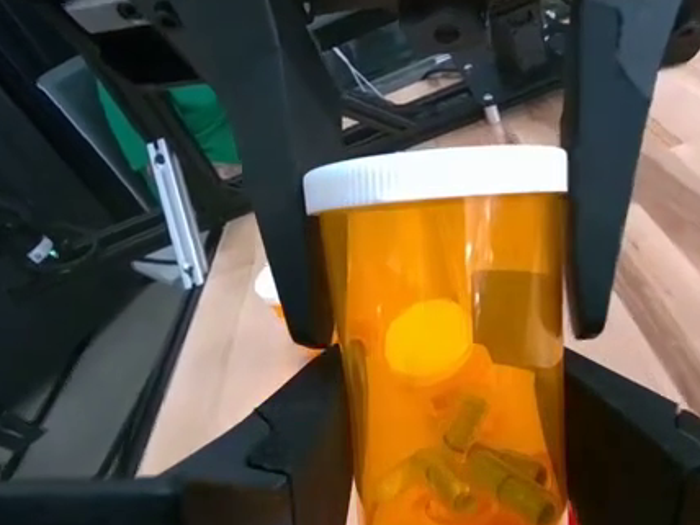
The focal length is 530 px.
What depth would a depth sensor at the camera report for the amber pill bottle at column 439, row 370? Answer in a sentence.

Measured from the camera, the amber pill bottle at column 439, row 370 is 0.078 meters away.

Which object lies further away from the lens, the spot at column 697, row 69 or the cap at column 435, row 175? Answer in a sentence.

Given the spot at column 697, row 69 and the cap at column 435, row 175, the farther one from the lens is the spot at column 697, row 69.

Which of the spot at column 393, row 462 or the spot at column 4, row 506 is the shorter distance from the camera? Answer in a sentence.

When the spot at column 393, row 462 and the spot at column 4, row 506 are compared by distance to the camera, the closer is the spot at column 4, row 506.

